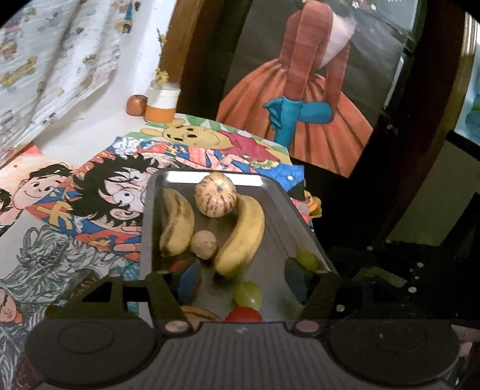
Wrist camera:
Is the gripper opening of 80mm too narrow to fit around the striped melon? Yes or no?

no

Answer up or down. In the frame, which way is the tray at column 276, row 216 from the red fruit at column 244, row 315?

up

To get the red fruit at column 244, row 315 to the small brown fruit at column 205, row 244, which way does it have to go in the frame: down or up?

up

